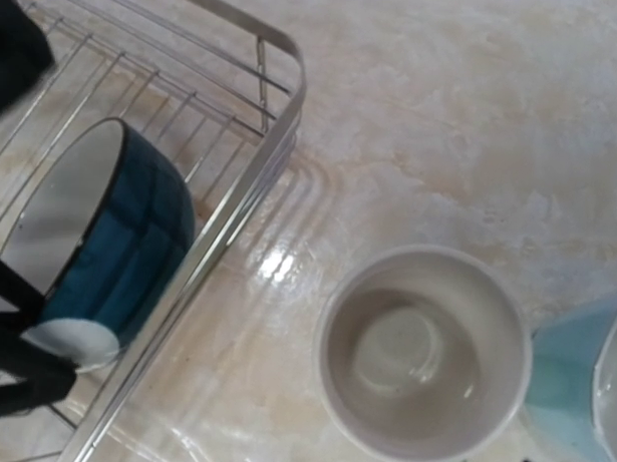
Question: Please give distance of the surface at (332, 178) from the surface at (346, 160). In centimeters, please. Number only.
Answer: 1.4

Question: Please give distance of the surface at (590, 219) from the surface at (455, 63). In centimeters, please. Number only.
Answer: 12.9

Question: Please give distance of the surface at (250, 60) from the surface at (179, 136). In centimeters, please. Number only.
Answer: 6.8

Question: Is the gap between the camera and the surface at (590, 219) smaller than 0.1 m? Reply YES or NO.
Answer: NO

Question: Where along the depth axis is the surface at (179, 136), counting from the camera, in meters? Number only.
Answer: 0.312

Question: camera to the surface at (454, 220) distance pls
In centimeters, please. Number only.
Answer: 29.1

